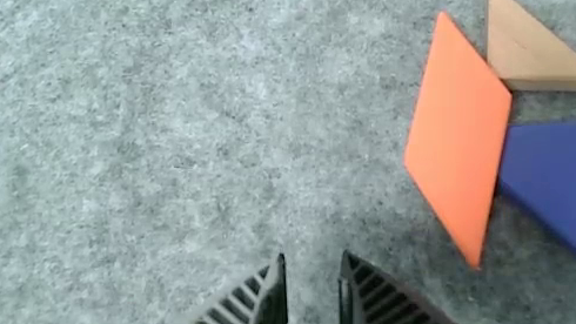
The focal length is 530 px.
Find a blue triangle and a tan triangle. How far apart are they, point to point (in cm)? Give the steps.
Blue triangle: pixel (574, 195), depth ≈ 13.9 cm
Tan triangle: pixel (538, 53), depth ≈ 14.8 cm
Offset across the image ≈ 3.9 cm
Depth offset = 14.8 - 13.9 = 0.9 cm
Total distance = √(offset across the image² + depth offset²) = √(3.9² + 0.9²) = 4.0 cm
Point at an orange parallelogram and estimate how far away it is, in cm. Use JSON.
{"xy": [457, 135], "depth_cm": 14.9}
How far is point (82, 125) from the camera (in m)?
0.180
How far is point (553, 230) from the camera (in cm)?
14.1
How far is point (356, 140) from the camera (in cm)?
16.1
